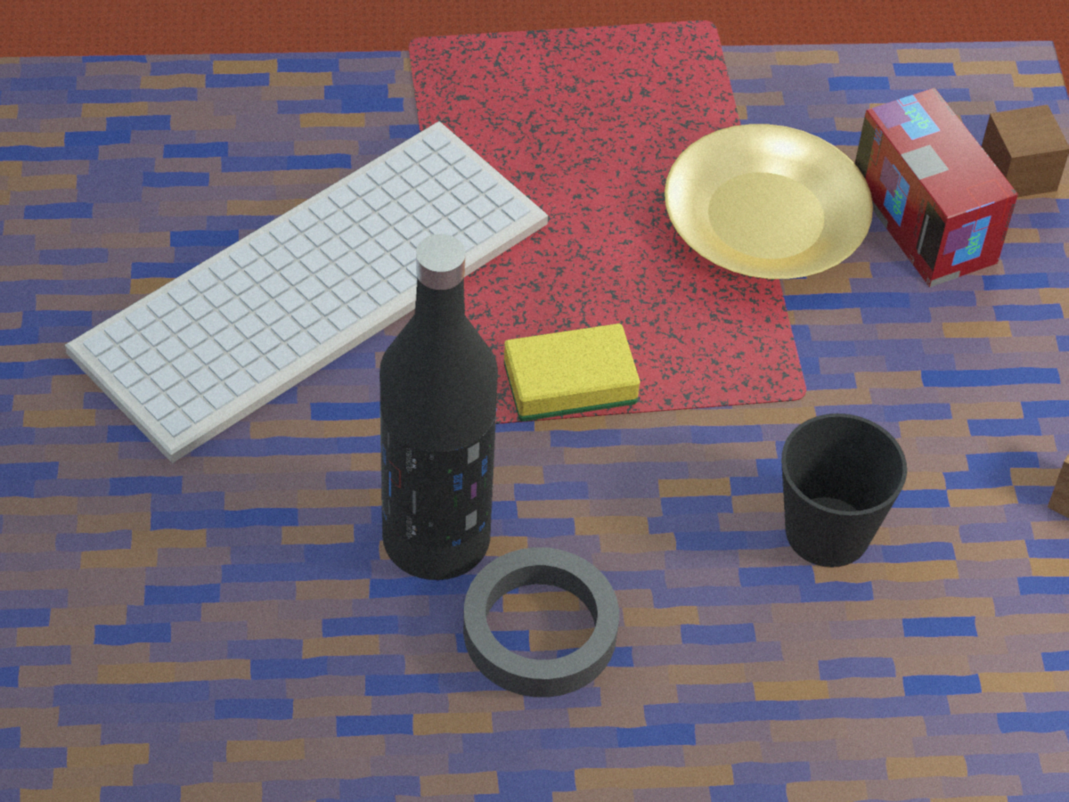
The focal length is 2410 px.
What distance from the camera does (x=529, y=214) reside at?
186.1cm

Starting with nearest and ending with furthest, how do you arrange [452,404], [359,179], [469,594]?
[452,404], [469,594], [359,179]

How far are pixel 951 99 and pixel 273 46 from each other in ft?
4.226

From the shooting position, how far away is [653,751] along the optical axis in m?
1.595

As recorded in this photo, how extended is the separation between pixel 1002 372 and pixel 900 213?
15.1 centimetres

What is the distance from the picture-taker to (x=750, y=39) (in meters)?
3.101

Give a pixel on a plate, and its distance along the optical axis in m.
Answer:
(769, 200), 1.893 m

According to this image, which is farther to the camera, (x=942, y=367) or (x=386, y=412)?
(x=942, y=367)

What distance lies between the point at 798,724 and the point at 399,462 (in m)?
0.320

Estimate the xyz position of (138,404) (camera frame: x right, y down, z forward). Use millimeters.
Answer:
(-284, 2, 1734)

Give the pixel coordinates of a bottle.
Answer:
[437,426]

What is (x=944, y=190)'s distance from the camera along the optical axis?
5.922ft

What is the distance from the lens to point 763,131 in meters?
1.917

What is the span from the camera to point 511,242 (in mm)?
1852

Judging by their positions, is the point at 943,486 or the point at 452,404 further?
the point at 943,486

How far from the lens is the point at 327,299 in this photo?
5.894 feet

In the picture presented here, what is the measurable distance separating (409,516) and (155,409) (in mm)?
229

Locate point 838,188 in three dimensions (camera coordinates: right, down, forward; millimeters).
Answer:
(239, -167, 1893)

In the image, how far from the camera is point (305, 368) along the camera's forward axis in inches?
69.36
